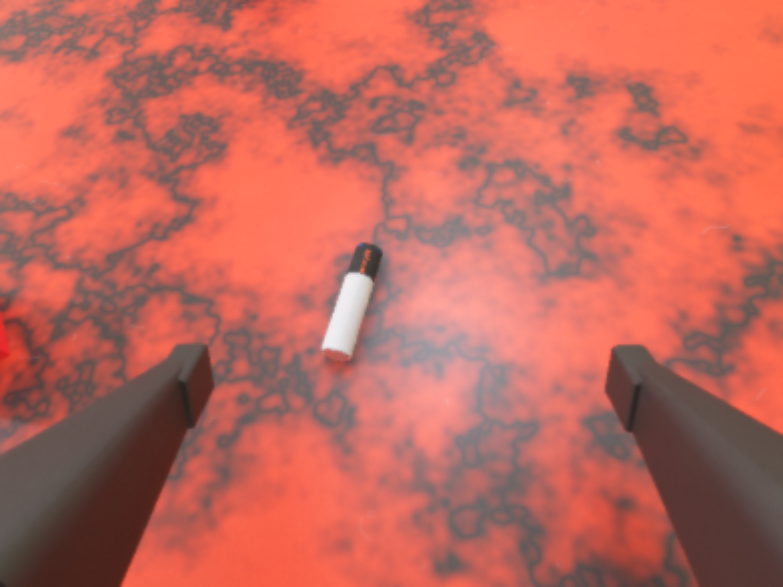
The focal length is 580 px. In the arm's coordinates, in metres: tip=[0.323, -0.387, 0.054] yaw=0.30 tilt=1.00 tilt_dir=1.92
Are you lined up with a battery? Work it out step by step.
Battery: pixel (351, 303)
Going straight down, the gripper lands at: (418, 417)
Error right in the picture: about -0.023 m
Error up in the picture: about 0.037 m
Picture right, in the arm's axes = (cos(yaw), sin(yaw)) = (cos(0.30), sin(0.30)) = (0.955, 0.296)
Picture up, in the arm's axes = (-sin(yaw), cos(yaw)) = (-0.296, 0.955)
Move = error right * picture right + error up * picture up = -0.023 * (0.955, 0.296) + 0.037 * (-0.296, 0.955) = (-0.033, 0.029) m
Goal = tip + move = (0.323, -0.387) + (-0.033, 0.029) = (0.290, -0.358) m
Length of the move = sqrt((-0.033)^2 + 0.029^2) = 0.044 m
Lined up (within 0.02 m)? 0.044 >= 0.02, so no
